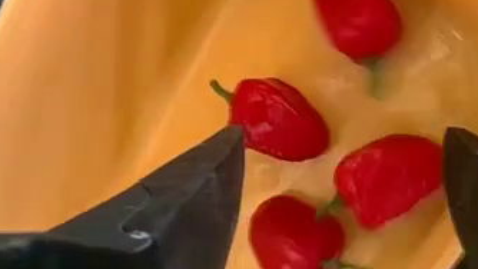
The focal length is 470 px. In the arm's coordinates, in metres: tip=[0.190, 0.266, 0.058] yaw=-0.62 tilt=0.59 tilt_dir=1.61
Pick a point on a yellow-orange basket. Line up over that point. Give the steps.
Yellow-orange basket: at (138, 26)
Spot straight below the gripper: (383, 145)
Error right in the picture ≈ -0.087 m
Error up in the picture ≈ 0.043 m
Picture right, in the arm's axes = (cos(yaw), sin(yaw)) = (cos(-0.62), sin(-0.62)) = (0.814, -0.581)
Picture up, in the arm's axes = (-sin(yaw), cos(yaw)) = (0.581, 0.814)
Move = error right × picture right + error up × picture up = -0.087 × (0.814, -0.581) + 0.043 × (0.581, 0.814) = (-0.046, 0.086) m
Target = tip + move = (0.190, 0.266) + (-0.046, 0.086) = (0.144, 0.352) m
Distance to move = √((-0.046)² + 0.086²) = 0.098 m
Lined up already (within 0.02 m)? 0.098 ≥ 0.02, so no
